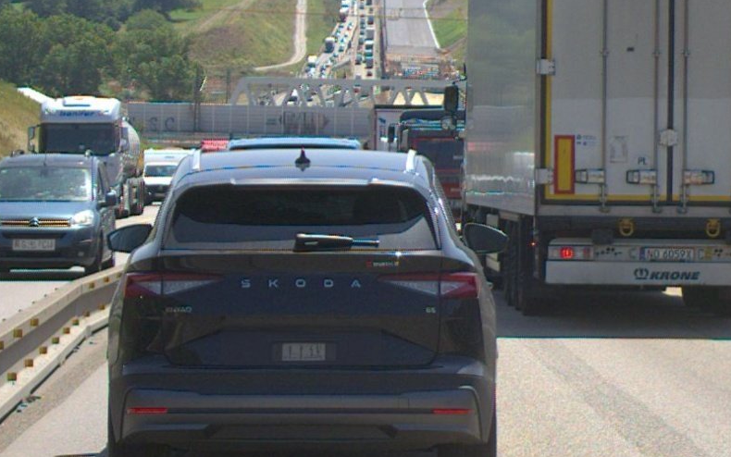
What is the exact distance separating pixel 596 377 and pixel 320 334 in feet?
31.8

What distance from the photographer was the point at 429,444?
541 inches

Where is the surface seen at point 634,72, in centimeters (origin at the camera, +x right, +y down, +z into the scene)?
(255, -147, 3010)

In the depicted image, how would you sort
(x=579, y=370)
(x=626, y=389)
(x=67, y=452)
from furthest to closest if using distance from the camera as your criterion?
(x=579, y=370), (x=626, y=389), (x=67, y=452)

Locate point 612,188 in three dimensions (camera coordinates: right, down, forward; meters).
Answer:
(2.34, -0.38, 30.09)

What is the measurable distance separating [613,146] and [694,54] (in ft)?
3.82

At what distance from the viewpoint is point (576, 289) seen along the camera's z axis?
32.6 meters

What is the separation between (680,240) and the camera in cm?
3539

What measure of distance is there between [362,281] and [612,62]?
54.5 ft

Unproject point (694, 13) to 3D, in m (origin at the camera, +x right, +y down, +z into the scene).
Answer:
(3.12, -2.03, 30.07)

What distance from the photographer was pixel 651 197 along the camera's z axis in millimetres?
30125

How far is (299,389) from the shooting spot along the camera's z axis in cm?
1373

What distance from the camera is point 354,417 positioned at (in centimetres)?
1367

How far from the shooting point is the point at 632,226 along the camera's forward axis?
30.0 metres

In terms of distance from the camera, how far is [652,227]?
98.7 ft

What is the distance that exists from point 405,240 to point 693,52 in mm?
16526

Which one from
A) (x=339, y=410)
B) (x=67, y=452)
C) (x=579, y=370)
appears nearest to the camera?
(x=339, y=410)

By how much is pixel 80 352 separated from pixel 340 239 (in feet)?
32.0

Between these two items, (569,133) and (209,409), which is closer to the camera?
(209,409)

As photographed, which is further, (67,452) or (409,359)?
(67,452)

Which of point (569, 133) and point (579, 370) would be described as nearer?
point (579, 370)

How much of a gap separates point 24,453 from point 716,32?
14466 mm

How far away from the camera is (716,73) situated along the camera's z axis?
3010 centimetres
